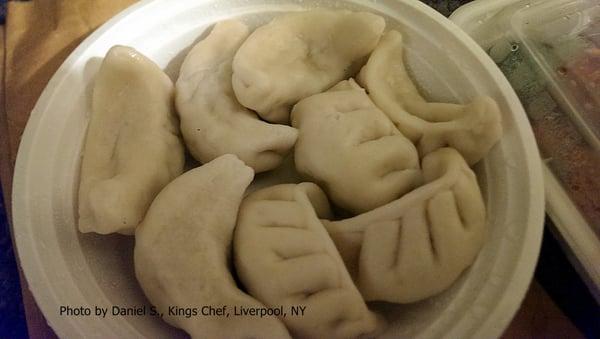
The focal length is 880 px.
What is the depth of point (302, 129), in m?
0.359
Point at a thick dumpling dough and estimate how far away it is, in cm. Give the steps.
Pixel: (127, 144)
Opposite edges: (111, 232), (141, 56)
Size in pixels = sqrt((141 - 111)^2 + (232 - 56)^2) = 179 px
True size ≈ 7.3 cm
Depth = focal length * true size / size in pixels = 880 * 7.3 / 179 = 35.9 cm
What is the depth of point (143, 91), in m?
0.366
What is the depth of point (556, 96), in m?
0.392
